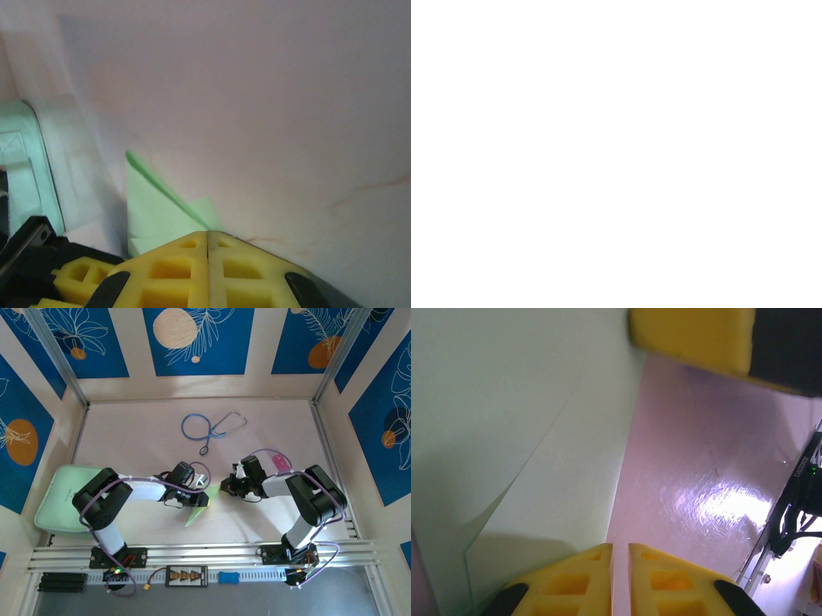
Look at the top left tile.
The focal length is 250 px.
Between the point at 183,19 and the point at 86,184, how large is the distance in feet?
0.71

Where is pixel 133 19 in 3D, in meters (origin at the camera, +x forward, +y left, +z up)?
(0.102, 0.029, 0.055)

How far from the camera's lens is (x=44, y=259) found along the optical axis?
0.476 ft

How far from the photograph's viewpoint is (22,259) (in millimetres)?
143

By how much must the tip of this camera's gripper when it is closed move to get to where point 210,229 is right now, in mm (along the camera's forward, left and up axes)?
(1, -1, 5)

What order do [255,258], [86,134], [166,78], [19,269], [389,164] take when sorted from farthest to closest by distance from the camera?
1. [86,134]
2. [19,269]
3. [166,78]
4. [255,258]
5. [389,164]

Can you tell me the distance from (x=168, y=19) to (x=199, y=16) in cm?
1.6

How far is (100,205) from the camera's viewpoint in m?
0.22

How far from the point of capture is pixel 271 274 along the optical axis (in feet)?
0.21

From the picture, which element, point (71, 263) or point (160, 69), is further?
point (71, 263)

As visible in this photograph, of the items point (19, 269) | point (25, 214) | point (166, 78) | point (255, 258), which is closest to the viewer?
point (255, 258)

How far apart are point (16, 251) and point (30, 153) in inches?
12.00

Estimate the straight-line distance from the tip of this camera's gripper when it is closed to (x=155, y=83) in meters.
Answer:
0.07

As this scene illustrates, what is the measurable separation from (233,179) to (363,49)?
1.86 inches

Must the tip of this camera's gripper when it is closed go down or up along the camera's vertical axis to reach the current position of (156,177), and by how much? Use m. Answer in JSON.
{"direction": "up", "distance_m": 0.022}

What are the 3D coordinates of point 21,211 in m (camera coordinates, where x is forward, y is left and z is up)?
(0.412, 0.302, -0.095)

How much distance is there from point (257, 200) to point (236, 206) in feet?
0.03

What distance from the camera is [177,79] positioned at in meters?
0.09

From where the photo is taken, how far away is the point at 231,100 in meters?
0.07

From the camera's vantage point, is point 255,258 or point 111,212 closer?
point 255,258

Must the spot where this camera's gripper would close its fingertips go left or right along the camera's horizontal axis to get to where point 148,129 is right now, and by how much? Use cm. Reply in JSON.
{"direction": "left", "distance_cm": 2.6}

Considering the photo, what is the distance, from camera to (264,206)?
0.07 metres

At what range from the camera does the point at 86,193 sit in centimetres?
26.1

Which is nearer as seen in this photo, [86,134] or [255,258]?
[255,258]

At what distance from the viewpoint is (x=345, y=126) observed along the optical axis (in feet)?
0.16

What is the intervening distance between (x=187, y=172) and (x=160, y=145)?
0.067ft

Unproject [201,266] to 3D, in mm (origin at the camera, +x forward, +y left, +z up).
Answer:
(66, 1, -30)
